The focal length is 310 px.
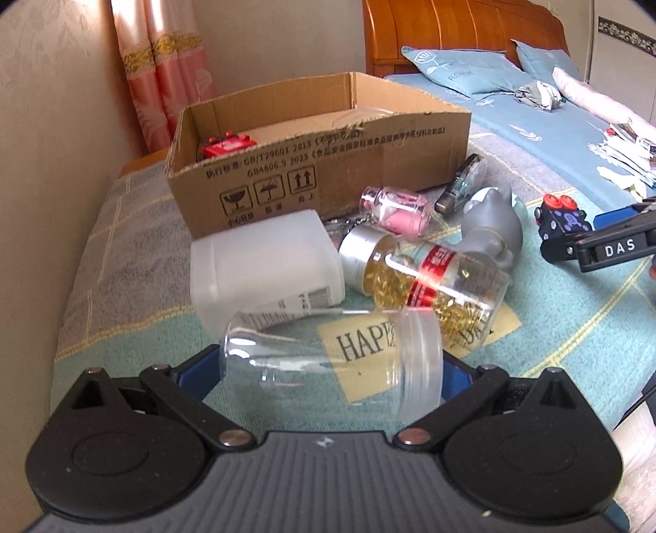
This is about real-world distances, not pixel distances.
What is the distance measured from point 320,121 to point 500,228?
304 millimetres

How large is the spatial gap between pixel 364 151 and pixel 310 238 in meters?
0.087

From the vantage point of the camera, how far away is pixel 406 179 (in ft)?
0.795

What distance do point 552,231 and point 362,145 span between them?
6.46 inches

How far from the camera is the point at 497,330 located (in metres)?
0.163

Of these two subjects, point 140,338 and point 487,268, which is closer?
point 487,268

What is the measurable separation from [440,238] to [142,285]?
0.236m

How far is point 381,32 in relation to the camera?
97.4cm

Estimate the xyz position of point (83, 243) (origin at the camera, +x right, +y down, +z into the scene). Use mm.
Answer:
(-284, -38, 276)

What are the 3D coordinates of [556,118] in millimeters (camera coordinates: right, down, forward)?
(855, -579, 771)

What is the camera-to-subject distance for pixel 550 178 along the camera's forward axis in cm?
28.1

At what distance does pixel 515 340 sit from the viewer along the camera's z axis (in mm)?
156

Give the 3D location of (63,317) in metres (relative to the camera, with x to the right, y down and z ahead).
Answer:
(-0.236, 0.039, 0.199)

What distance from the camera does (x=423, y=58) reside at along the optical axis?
39.43 inches

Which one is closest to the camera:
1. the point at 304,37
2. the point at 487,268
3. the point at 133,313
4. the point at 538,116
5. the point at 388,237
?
the point at 487,268

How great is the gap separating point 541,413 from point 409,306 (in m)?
0.097

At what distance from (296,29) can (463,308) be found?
1.399 metres

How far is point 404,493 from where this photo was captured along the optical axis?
4.3cm

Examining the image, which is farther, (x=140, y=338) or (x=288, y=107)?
(x=288, y=107)

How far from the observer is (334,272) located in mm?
164

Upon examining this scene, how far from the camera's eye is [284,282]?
15.8 centimetres

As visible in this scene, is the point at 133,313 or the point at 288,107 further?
the point at 288,107

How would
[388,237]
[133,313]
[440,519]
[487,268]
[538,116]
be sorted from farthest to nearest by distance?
1. [538,116]
2. [133,313]
3. [388,237]
4. [487,268]
5. [440,519]
